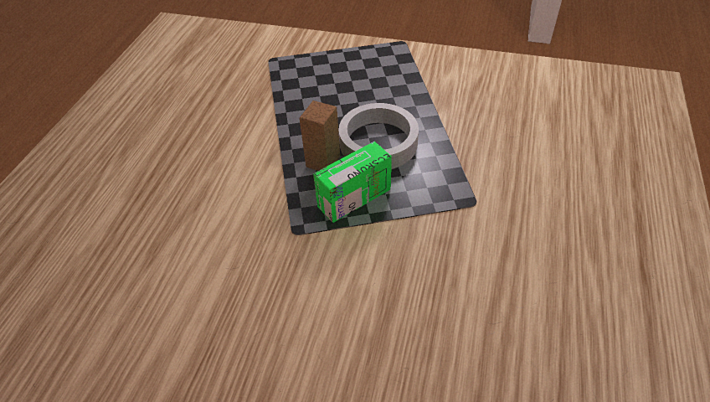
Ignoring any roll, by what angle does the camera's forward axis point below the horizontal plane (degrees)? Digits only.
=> 49
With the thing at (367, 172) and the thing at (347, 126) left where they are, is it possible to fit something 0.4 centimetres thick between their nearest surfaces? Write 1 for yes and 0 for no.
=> 1
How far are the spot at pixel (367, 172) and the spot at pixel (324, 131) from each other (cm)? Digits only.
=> 6.8
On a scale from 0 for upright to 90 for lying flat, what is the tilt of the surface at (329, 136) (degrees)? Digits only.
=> 0
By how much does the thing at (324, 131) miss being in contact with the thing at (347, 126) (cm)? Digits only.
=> 0.4
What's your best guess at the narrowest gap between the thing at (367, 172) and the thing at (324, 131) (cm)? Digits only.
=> 3.4
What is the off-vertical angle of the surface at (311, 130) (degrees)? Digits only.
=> 0
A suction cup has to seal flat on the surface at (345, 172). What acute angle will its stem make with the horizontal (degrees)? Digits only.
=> 90
